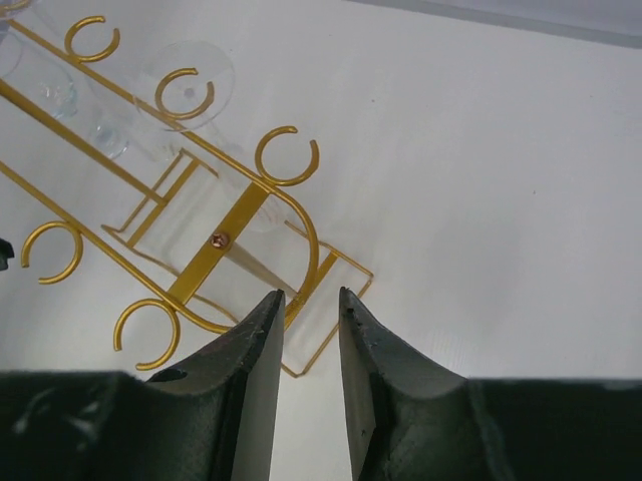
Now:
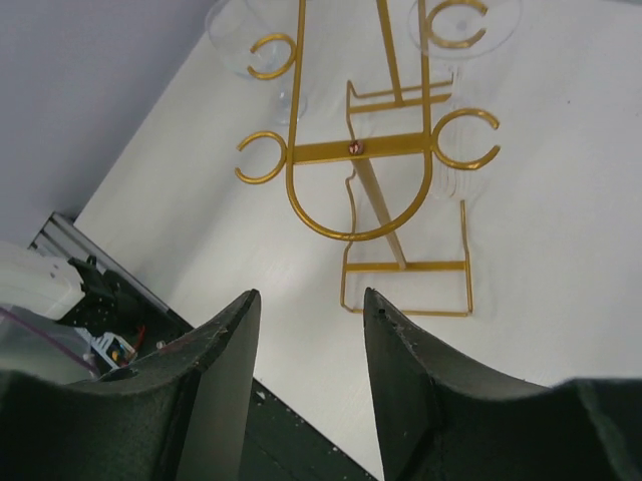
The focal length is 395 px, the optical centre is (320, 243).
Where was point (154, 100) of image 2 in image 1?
out of view
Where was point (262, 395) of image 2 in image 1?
hidden
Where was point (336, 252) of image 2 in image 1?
hidden
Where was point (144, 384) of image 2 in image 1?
on the gripper
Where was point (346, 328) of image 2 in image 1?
hidden
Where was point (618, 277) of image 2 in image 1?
[438, 249]
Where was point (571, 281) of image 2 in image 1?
[404, 261]
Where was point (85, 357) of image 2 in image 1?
out of view
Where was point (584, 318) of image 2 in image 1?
[420, 291]
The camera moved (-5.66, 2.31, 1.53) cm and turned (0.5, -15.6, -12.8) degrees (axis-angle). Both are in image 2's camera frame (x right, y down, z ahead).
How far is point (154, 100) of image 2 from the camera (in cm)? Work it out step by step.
In image 1: out of view, so can't triangulate
Estimated depth ~ 82.2 cm
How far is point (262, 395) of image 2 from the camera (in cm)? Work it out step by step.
In image 1: hidden, so can't triangulate
Estimated depth ~ 53.2 cm
